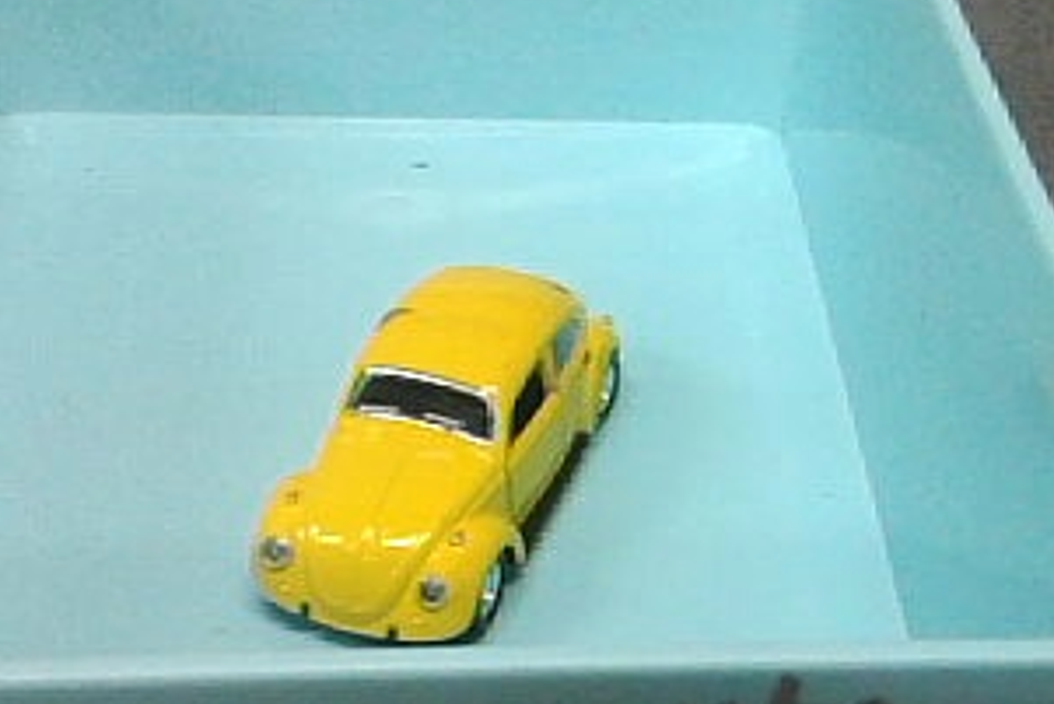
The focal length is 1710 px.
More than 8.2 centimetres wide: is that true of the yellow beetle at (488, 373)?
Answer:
no
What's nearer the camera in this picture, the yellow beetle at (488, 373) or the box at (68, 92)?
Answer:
the yellow beetle
